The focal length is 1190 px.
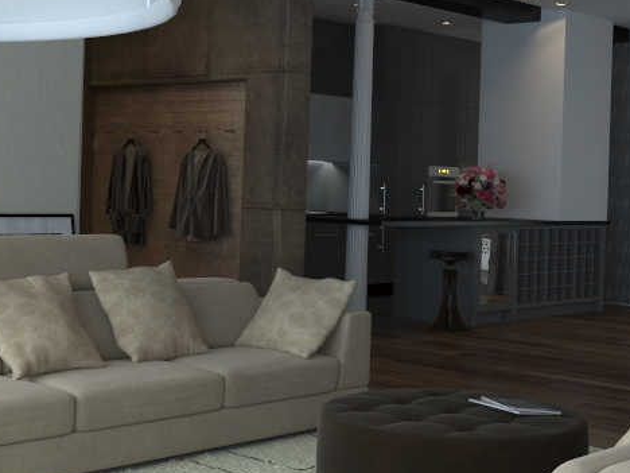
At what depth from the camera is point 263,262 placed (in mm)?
8818

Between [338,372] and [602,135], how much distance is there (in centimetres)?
697

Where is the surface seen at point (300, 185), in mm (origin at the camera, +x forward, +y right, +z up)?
(8827, -104, 380)

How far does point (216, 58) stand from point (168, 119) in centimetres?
80

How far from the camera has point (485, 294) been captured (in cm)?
1075

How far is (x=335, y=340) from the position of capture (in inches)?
235

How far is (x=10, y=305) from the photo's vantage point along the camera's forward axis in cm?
507

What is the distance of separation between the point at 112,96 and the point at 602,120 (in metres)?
5.02

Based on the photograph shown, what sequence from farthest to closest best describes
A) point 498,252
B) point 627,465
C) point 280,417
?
1. point 498,252
2. point 280,417
3. point 627,465

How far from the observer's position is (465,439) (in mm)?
4213

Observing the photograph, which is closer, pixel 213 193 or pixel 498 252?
pixel 213 193

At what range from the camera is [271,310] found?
6040mm

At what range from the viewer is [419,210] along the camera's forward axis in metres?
13.6

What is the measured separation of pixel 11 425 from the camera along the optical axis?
4.54 m

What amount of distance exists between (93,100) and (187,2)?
1483mm

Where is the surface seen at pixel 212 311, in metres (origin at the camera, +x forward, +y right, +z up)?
(6.04, -0.52, -0.38)

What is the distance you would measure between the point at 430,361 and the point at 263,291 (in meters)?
1.34

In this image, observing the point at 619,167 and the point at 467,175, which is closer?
the point at 467,175

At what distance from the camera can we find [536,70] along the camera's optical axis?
460 inches

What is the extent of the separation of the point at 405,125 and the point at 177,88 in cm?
427

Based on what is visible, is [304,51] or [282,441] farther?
[304,51]

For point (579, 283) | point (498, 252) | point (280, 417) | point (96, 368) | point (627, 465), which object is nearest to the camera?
point (627, 465)

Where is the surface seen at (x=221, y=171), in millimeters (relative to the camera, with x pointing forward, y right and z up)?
(9162, -716, 498)
